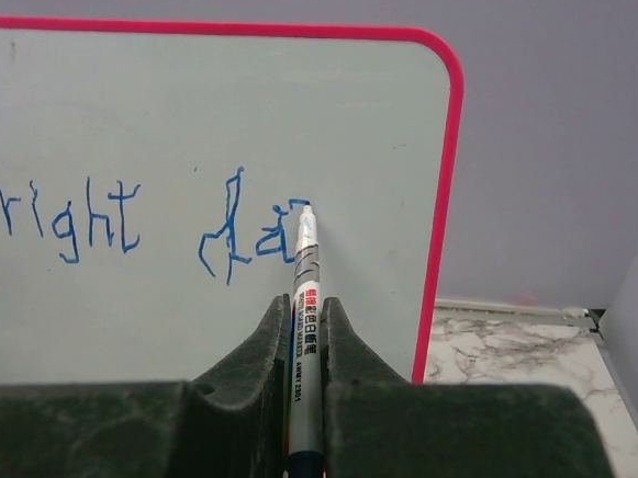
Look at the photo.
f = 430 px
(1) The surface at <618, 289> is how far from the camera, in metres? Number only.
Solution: 0.574
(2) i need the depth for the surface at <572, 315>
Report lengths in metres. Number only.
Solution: 0.595
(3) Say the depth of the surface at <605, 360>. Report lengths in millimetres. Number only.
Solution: 530
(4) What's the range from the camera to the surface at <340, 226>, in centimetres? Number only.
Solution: 20.5
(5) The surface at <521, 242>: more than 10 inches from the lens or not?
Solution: yes
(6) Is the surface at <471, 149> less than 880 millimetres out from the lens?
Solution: yes
